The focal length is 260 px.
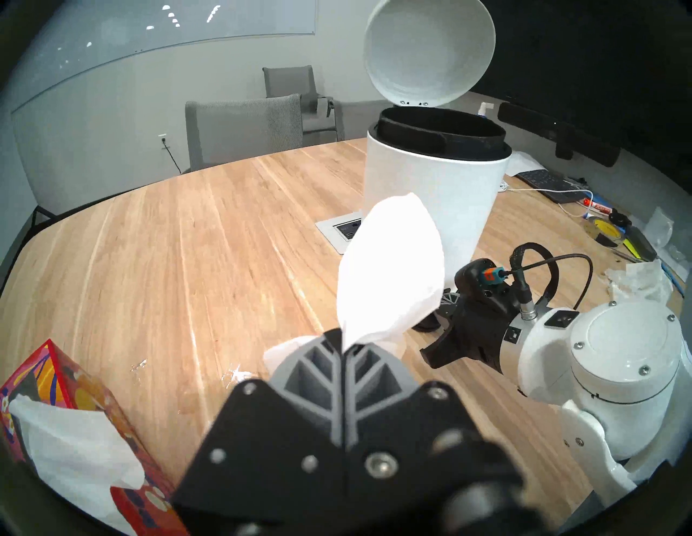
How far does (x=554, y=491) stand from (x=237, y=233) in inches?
25.16

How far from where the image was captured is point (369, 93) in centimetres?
265.4

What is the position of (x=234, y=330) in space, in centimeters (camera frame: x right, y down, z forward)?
(-15.4, 9.1, 36.1)

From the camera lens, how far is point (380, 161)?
28.1 centimetres

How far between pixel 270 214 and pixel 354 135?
2.326ft

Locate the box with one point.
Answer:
(55, 394)

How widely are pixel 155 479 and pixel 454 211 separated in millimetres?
395

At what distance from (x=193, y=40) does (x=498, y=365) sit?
273.4cm

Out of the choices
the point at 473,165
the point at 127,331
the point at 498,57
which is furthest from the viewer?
the point at 498,57

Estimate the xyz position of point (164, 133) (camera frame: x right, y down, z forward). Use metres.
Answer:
(-1.543, -1.151, 2.018)

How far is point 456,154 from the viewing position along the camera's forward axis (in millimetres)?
239

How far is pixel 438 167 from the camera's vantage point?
24.4 cm

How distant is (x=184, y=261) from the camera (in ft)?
1.542

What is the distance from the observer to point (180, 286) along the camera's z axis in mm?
422

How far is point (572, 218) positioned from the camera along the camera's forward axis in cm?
62.9

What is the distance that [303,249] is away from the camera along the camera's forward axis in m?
0.502

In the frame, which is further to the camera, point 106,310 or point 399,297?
point 106,310

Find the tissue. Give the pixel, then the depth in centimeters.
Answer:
[389,268], 12.4 centimeters

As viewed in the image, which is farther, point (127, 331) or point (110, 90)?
point (110, 90)
